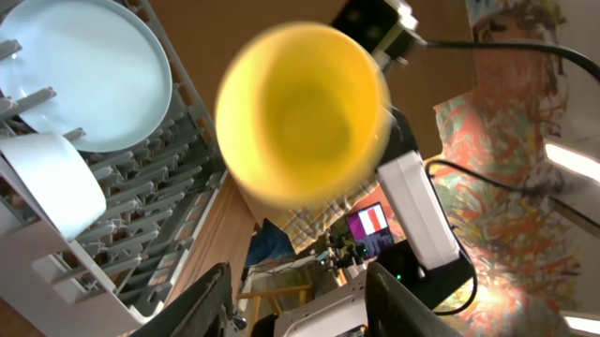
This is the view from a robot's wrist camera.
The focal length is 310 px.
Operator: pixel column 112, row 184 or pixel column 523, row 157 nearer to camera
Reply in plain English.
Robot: In the depth comparison of pixel column 112, row 184 and pixel column 523, row 157, the closer one is pixel column 112, row 184.
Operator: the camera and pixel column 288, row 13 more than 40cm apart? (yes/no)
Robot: Yes.
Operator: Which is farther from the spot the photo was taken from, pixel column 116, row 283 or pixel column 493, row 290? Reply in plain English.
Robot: Of pixel column 116, row 283 and pixel column 493, row 290, the one with the larger depth is pixel column 493, row 290.
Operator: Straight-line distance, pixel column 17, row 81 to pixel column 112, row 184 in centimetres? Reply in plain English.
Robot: Measured point to point, pixel column 17, row 81 and pixel column 112, row 184 are 18.0cm apart.
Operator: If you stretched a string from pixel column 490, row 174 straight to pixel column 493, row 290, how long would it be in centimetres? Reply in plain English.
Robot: The distance from pixel column 490, row 174 to pixel column 493, row 290 is 114.0cm.
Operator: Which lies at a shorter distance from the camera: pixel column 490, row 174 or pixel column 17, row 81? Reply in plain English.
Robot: When pixel column 490, row 174 and pixel column 17, row 81 are compared by distance to the camera, the closer is pixel column 17, row 81.
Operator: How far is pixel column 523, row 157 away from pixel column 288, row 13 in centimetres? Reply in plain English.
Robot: The vector from pixel column 523, row 157 to pixel column 288, row 13 has a length of 238.4cm.
